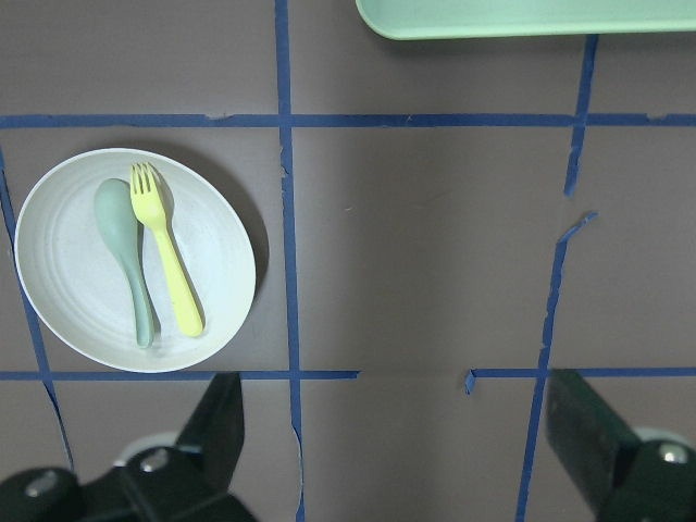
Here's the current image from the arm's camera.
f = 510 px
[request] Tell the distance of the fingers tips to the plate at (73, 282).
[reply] 38.9 centimeters, roughly.
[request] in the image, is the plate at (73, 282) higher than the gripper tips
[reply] Yes.
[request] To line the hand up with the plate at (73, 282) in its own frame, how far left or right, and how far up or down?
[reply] You'd move 26.8 centimeters left and 4.1 centimeters down.
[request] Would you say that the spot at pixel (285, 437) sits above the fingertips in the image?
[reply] No.
